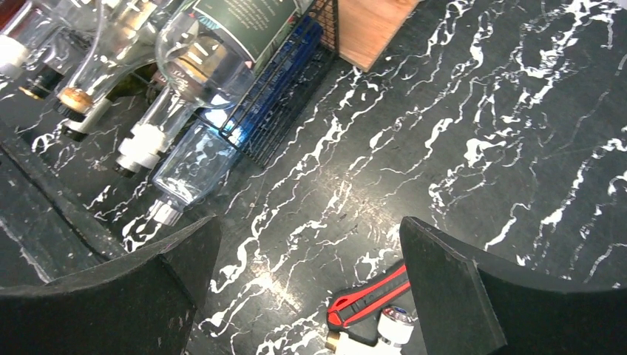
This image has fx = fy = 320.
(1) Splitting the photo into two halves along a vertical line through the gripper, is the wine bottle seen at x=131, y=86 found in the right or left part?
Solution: Left
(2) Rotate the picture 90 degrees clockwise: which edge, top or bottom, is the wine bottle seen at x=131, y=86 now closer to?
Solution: Top
